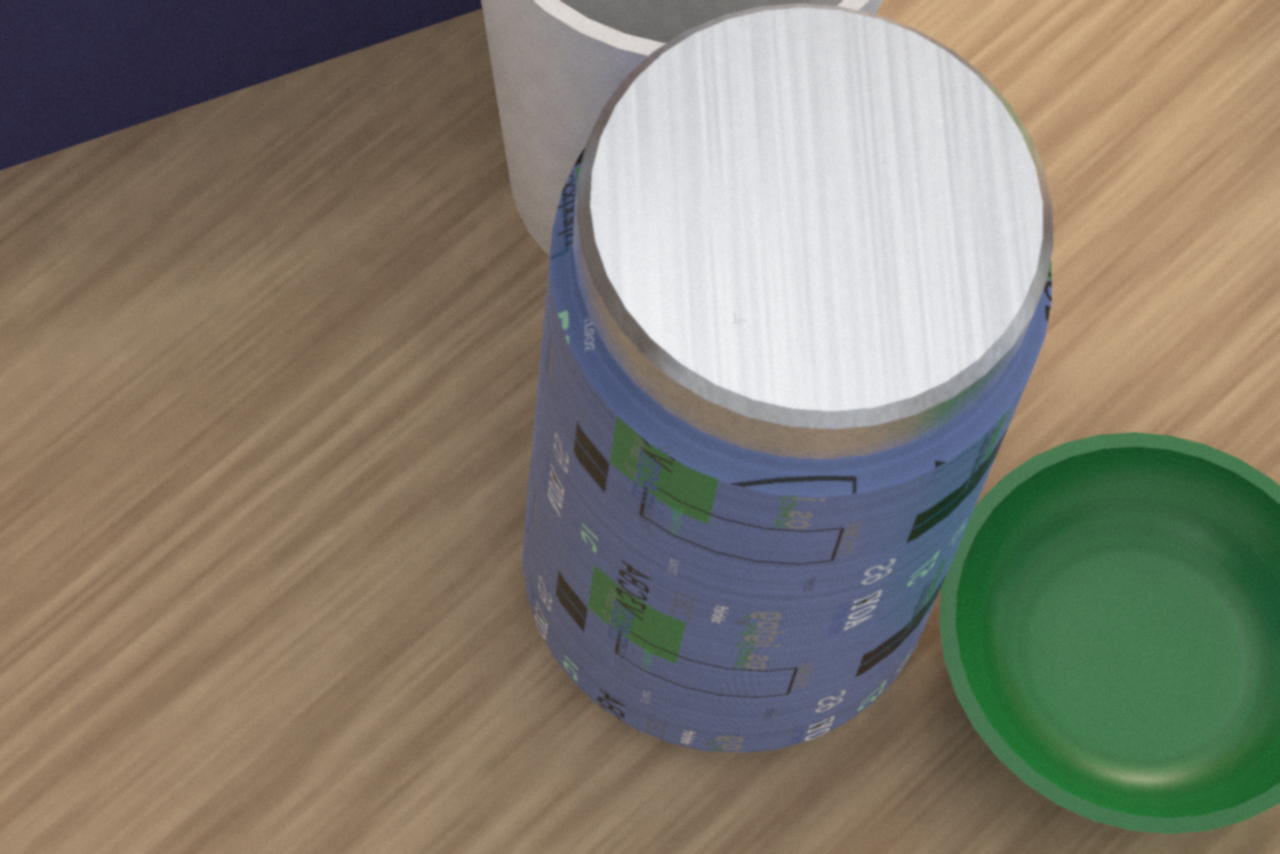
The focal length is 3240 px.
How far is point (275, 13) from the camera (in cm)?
63.3
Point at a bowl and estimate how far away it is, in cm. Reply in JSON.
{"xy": [1125, 631], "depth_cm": 61.4}
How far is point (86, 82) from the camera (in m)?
0.626
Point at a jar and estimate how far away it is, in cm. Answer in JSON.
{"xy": [776, 369], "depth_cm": 47.2}
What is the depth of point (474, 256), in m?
0.642
